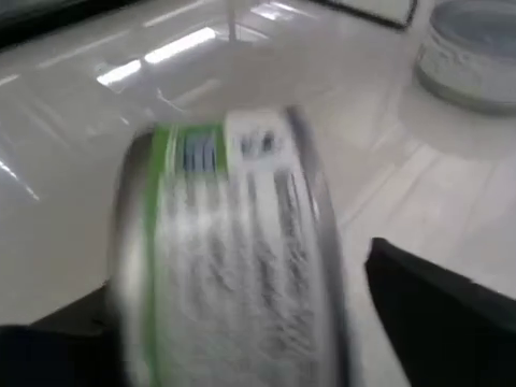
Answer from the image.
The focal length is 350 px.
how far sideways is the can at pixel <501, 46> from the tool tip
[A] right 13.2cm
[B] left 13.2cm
A
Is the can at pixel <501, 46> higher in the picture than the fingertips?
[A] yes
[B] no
A
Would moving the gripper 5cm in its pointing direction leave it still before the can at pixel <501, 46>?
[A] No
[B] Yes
B
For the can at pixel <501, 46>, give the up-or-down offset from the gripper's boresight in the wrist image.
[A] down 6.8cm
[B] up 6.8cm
B
